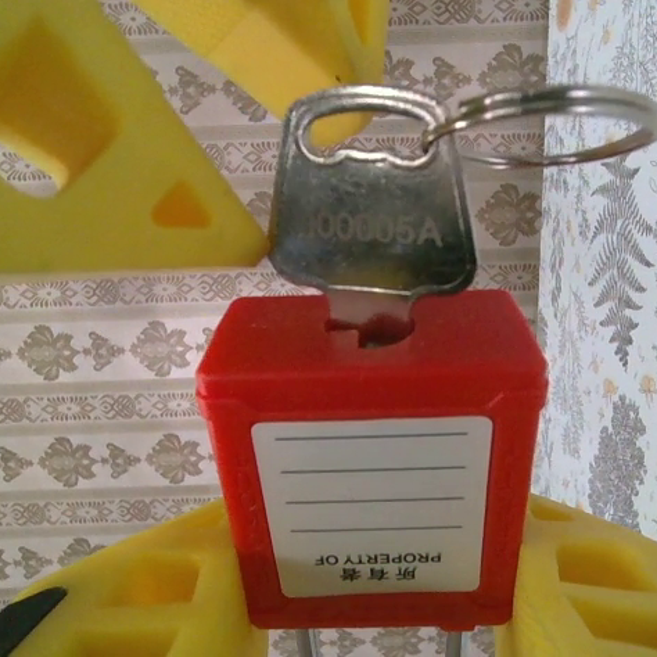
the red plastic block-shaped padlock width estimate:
3.7 centimeters
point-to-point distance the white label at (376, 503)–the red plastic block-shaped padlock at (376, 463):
0.7 centimeters
